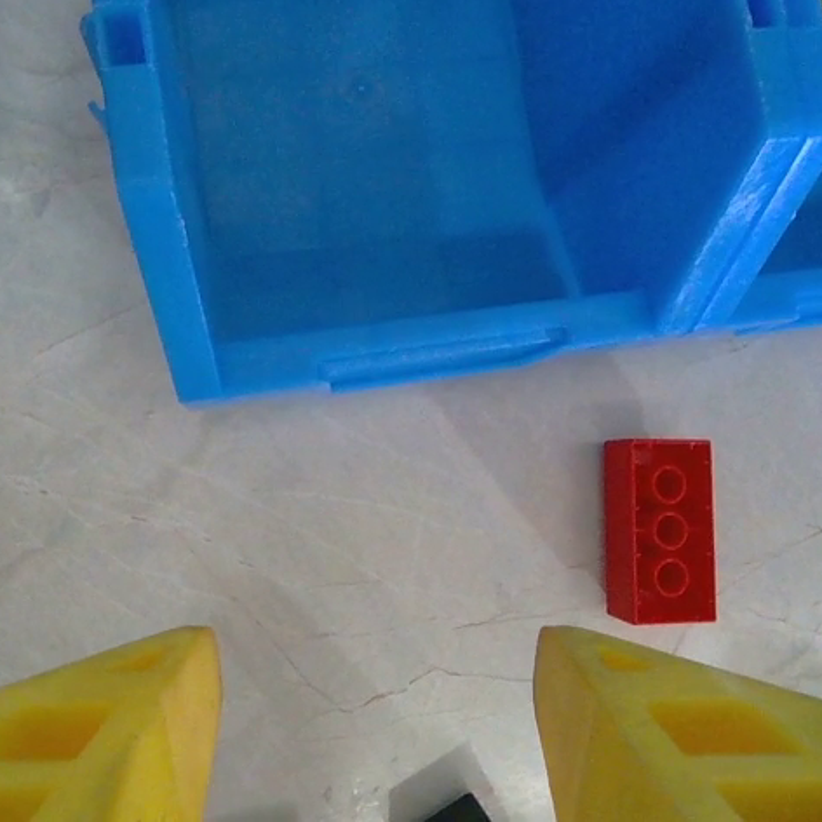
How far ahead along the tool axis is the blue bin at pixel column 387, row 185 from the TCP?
That'd be 195 mm.

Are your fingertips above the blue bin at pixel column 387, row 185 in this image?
No.

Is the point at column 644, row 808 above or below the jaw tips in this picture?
The point at column 644, row 808 appears below the jaw tips in the picture.

